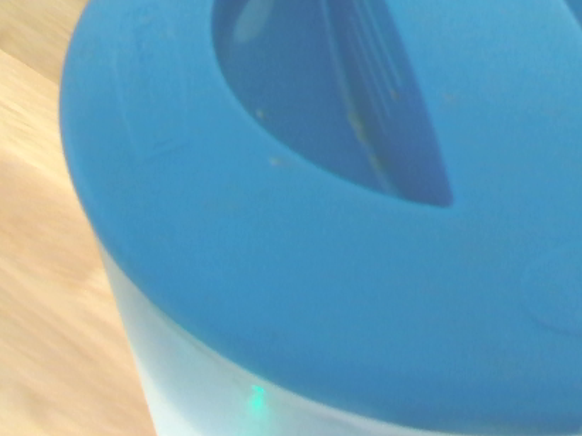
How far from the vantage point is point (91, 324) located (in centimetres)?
46.5

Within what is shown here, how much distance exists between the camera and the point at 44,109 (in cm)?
50.8

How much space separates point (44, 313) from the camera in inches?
18.39

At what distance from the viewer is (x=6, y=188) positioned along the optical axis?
492 mm

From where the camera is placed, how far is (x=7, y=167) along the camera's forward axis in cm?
49.6

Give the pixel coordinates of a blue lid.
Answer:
(402, 152)

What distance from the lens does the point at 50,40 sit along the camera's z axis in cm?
52.4

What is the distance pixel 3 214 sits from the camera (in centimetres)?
48.6
